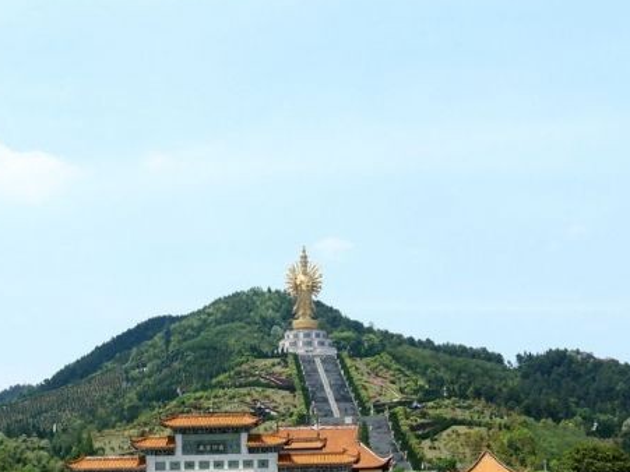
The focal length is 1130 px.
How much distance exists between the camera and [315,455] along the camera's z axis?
69520 millimetres

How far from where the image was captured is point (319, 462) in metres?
68.3

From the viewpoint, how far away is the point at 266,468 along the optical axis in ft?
222

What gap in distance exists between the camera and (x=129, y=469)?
6930 centimetres

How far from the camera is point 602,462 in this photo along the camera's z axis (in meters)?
61.2

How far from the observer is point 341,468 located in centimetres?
6832

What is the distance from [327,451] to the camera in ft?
244

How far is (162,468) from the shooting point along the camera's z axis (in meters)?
68.4

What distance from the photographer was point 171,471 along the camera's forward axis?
225 feet
